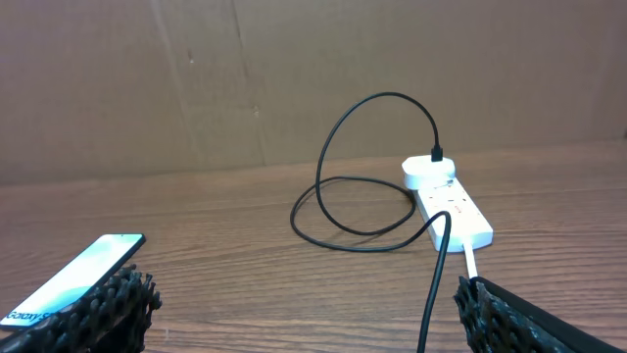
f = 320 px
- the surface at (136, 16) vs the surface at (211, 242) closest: The surface at (211, 242)
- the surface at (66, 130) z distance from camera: 67.8 centimeters
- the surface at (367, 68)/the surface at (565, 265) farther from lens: The surface at (367, 68)
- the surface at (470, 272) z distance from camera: 31.4 centimeters
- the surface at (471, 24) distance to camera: 51.4 centimeters
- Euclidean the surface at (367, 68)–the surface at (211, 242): 38.8 centimeters
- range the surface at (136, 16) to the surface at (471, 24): 57.1 centimeters
